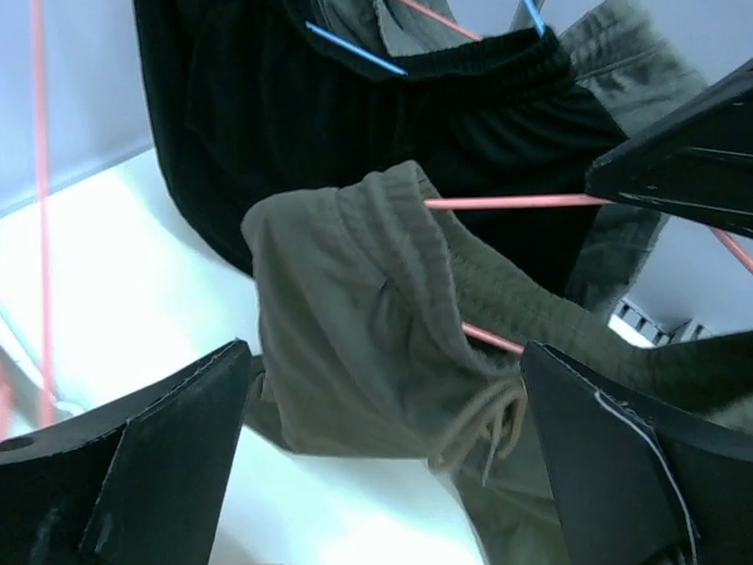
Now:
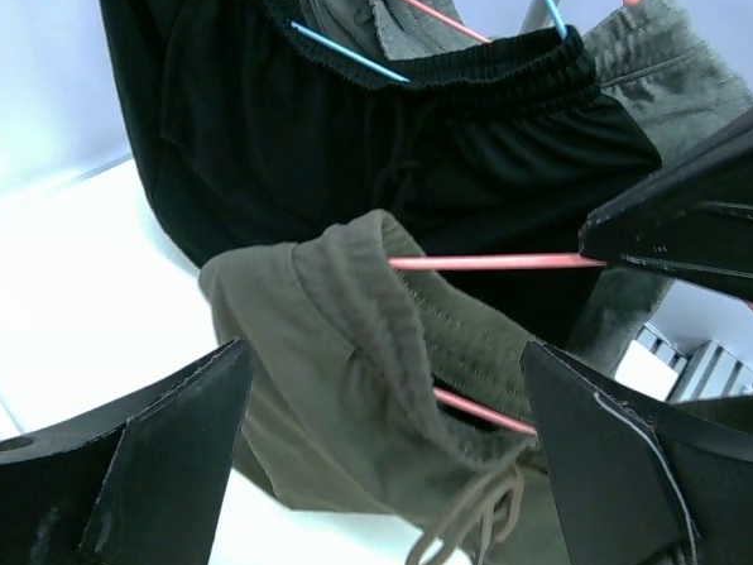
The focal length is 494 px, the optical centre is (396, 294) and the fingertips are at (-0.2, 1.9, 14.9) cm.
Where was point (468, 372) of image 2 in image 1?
[479, 311]
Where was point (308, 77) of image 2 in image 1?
[320, 71]
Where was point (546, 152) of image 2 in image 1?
[529, 136]
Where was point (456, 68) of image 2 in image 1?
[450, 63]
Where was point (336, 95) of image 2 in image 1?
[344, 87]
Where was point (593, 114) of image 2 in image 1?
[568, 102]
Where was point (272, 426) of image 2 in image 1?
[298, 364]
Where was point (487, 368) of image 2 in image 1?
[495, 309]
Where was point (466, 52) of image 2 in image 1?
[459, 49]
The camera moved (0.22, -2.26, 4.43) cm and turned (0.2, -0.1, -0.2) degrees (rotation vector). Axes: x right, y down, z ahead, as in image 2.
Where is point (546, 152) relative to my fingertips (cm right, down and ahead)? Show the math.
In image 1: (529, 136)
Lens distortion: small
Without the rotation = (529, 136) rotated by (-0.2, 0.1, 0.2) degrees = (530, 138)
Disparity in x = 530 - 546 = -16 px
Pixels from centre = 530 - 396 = 134 px
Depth = (focal length × move right - pixels from centre × move ahead) / disparity = (494 × 0.22 - 134 × 4.43) / (-16) = (108.68 - 593.62) / (-16) = -484.94 / (-16) = 30.3 cm
Right of the camera = (x - centre x) × depth / focal length = (546 - 396) × 30.3 / 494 = 9.2 cm
Down from the camera = (y - centre y) × depth / focal length = (152 - 294) × 30.3 / 494 = -8.7 cm
From the fingertips = (right, down, depth) - fingertips = (9.2, -8.7, 30.3) - (-0.2, 1.9, 14.9) = (9.4, -10.6, 15.4) cm
Between the fingers? no
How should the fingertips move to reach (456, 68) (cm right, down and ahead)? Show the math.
In image 1: (450, 63)
Lens distortion: small
Without the rotation = (450, 63) rotated by (-0.2, 0.1, 0.2) degrees = (452, 65)
Disparity in x = 452 - 456 = -4 px, too small to triangulate
Depth ≈ 33.4 cm
Right of the camera = (x - centre x) × depth / focal length = (456 - 396) × 33.4 / 494 = 4.1 cm
Down from the camera = (y - centre y) × depth / focal length = (68 - 294) × 33.4 / 494 = -15.3 cm
From the fingertips = (right, down, depth) - fingertips = (4.1, -15.3, 33.4) - (-0.2, 1.9, 14.9) = (4.3, -17.2, 18.5) cm
Between the fingers? no
